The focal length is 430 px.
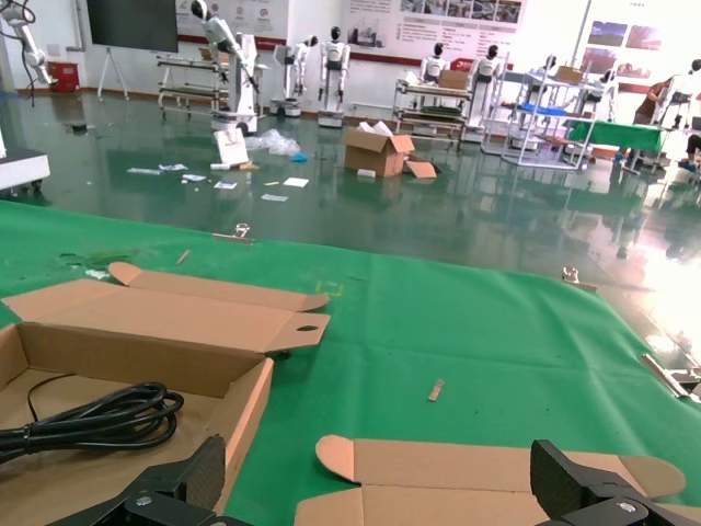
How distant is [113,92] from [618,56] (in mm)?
6766

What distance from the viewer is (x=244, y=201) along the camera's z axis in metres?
3.178

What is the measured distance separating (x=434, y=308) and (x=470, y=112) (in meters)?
5.491

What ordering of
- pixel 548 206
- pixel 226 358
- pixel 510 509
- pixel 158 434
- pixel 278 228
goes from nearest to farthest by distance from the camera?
pixel 510 509 → pixel 158 434 → pixel 226 358 → pixel 278 228 → pixel 548 206

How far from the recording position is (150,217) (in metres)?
2.738

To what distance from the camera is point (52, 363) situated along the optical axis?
408 mm

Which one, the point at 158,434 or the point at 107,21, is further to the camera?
the point at 107,21

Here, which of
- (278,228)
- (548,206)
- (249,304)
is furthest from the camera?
(548,206)

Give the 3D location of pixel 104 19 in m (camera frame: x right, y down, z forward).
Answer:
(-3.369, -3.350, 5.757)

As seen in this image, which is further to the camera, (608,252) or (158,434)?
(608,252)

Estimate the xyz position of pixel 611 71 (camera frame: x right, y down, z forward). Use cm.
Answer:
(306.4, -229.8, 502.1)

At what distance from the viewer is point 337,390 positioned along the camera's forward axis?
0.435 m

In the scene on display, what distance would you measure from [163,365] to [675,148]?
638.6 cm

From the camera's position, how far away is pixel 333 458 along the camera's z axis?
347 mm

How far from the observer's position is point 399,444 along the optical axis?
375 mm

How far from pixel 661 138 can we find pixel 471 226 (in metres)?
2.943

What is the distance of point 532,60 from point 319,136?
2.803 metres

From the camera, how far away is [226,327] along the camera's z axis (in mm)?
444

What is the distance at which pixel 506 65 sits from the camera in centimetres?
526.8

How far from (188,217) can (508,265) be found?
2084mm

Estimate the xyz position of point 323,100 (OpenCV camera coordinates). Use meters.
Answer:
(-0.400, -2.276, 5.883)

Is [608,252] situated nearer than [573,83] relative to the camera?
Yes

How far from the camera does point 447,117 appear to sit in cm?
562.0
